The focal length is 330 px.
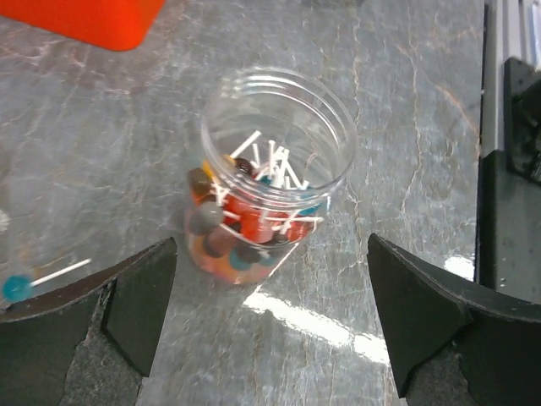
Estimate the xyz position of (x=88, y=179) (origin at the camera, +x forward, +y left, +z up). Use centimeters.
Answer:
(23.1, 13.1, 1.7)

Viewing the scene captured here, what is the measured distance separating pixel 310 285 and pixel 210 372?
0.287 ft

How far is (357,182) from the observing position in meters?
0.290

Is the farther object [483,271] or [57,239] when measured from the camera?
[483,271]

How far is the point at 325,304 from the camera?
0.235 meters

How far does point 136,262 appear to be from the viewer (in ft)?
0.363

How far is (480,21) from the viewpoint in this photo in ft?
1.554

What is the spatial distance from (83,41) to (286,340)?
0.292 metres

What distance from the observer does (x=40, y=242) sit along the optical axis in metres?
0.206

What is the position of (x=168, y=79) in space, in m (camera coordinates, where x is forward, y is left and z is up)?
(0.286, 0.093, 0.108)

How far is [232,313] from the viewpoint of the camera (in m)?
0.217

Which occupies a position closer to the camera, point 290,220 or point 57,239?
point 290,220

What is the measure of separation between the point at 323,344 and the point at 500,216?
0.221 meters

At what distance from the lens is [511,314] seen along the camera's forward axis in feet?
0.219

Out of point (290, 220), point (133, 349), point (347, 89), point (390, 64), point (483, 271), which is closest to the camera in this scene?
point (133, 349)

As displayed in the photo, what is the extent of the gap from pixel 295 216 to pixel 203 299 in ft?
0.304

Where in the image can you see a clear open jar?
(270,169)

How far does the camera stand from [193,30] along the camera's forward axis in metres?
0.320
